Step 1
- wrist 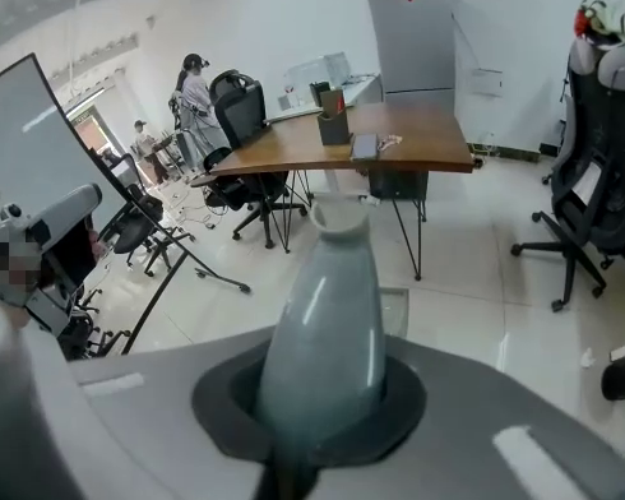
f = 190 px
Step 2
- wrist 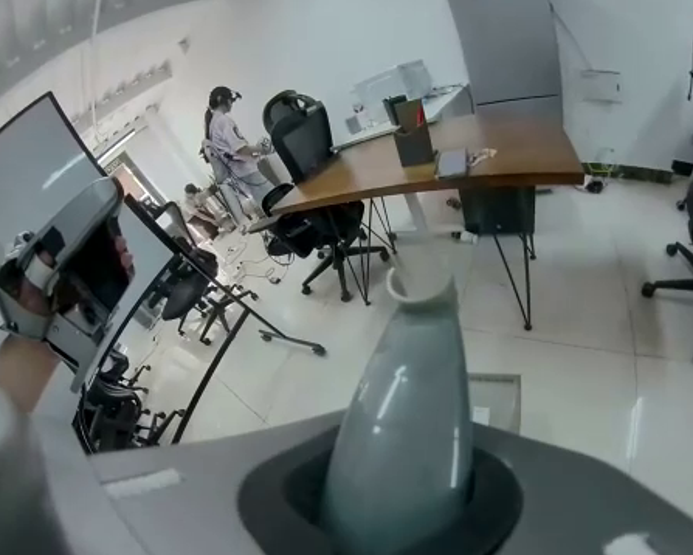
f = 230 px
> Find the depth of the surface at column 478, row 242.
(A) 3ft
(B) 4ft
B
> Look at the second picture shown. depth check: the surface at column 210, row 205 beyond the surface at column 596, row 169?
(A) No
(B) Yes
B
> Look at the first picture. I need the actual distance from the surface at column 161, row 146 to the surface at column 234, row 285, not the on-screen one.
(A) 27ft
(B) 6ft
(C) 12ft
C
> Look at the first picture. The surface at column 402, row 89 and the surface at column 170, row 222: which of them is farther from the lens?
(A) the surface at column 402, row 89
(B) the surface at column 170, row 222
B
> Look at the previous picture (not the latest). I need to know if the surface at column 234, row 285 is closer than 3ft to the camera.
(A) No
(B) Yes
A
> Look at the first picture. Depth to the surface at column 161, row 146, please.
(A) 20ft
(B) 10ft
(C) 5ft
B
